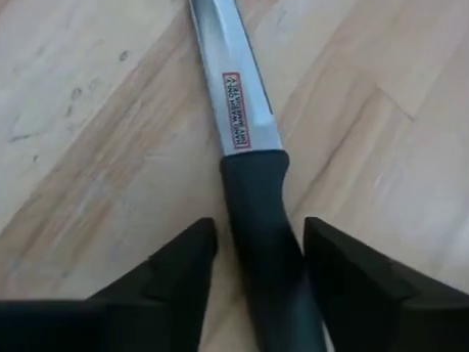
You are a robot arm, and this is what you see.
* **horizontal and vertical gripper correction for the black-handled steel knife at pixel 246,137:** 0.3 cm to the left; 3.1 cm up
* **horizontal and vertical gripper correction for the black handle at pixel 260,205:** 0.1 cm to the right; 1.2 cm up
